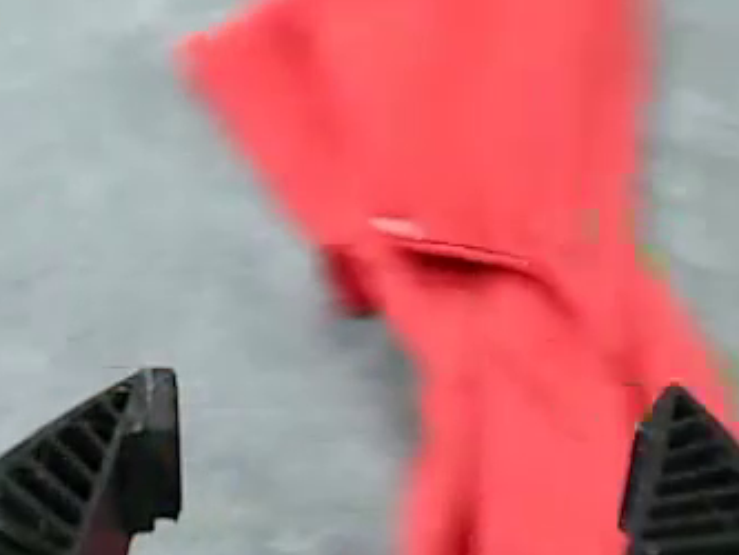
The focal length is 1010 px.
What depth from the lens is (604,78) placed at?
32.0 centimetres

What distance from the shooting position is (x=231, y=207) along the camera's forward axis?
0.986ft

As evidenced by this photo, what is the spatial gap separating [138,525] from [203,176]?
7.75 inches

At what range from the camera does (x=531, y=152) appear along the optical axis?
12.06 inches

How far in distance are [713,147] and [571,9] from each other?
60mm

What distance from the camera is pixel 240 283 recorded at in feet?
0.960

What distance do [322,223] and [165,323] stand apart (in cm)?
5.5

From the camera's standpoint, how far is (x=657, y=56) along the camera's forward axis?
0.326 m

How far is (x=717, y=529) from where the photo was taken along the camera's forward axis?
0.337 ft

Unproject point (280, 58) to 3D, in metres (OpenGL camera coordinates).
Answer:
(-0.028, 0.070, -0.320)

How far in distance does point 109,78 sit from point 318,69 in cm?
6.7

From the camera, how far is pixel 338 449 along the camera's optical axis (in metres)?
0.278

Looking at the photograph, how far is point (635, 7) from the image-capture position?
1.090 ft

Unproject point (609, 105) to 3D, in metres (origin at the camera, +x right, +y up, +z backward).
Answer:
(0.071, 0.052, -0.318)

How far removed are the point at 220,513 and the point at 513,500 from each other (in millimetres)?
78

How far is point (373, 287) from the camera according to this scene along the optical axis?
0.286 m

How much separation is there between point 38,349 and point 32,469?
7.45 inches

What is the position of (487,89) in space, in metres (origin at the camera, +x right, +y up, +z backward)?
(0.035, 0.057, -0.314)
